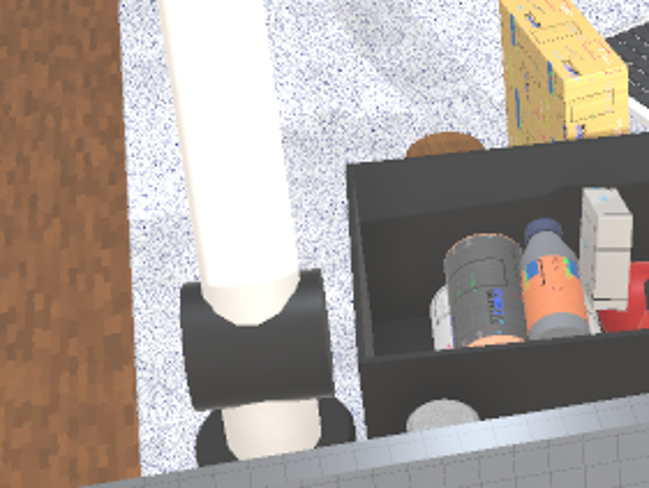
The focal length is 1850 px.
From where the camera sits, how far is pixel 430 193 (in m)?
1.58

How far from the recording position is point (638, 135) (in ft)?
5.09

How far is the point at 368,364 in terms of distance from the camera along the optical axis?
4.450ft

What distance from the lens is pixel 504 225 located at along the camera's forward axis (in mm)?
1600

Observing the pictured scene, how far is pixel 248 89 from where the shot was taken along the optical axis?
133.1 centimetres

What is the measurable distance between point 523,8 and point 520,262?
0.955 ft

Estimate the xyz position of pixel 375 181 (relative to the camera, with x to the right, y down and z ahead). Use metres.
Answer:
(0.043, -0.053, 1.569)

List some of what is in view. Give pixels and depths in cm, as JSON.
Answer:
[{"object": "bottle", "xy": [550, 285], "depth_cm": 143.2}]

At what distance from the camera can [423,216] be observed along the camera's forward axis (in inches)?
62.67

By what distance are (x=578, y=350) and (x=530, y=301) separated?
9.2cm

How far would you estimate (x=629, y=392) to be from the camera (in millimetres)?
1379

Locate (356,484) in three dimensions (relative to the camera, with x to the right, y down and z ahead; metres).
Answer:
(0.016, 0.115, 0.901)

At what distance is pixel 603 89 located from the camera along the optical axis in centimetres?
156.6
